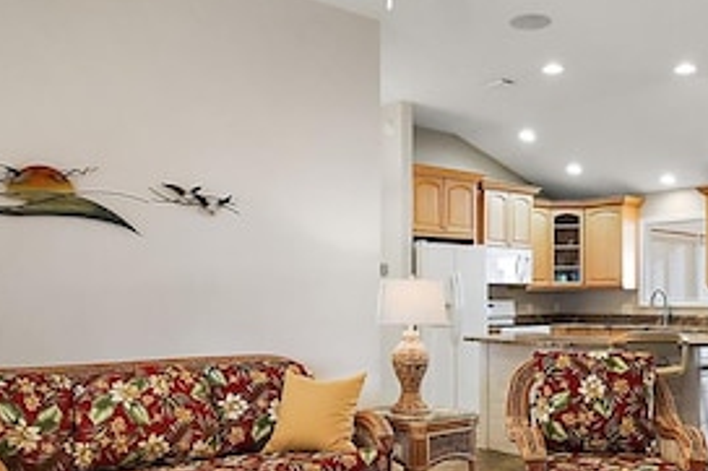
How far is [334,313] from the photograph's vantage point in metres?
4.47

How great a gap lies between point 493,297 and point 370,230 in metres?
3.30

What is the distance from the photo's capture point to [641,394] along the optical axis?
3.30 metres

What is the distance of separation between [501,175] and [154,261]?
181 inches

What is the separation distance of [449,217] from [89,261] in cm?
353

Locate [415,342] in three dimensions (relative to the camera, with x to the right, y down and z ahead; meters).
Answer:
(0.34, 0.57, 4.05)

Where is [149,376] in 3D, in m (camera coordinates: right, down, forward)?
(-0.90, 0.65, 3.66)

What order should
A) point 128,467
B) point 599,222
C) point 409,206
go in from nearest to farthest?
point 128,467
point 409,206
point 599,222

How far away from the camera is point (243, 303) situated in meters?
4.18

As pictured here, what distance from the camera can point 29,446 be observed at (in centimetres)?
324

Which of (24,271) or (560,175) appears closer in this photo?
(24,271)

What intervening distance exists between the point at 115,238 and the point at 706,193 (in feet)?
17.1

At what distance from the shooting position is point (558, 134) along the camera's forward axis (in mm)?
6829

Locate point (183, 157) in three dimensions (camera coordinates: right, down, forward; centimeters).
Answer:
(-82, -38, 408)

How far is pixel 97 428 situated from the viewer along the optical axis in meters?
3.40

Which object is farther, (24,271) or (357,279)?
(357,279)

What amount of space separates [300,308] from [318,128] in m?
1.03

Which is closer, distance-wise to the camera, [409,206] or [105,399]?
[105,399]

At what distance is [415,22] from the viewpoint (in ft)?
15.4

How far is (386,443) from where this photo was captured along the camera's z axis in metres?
3.58

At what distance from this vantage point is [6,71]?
12.1ft

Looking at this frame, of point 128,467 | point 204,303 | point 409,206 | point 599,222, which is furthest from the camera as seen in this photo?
point 599,222

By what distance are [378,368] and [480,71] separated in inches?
89.3
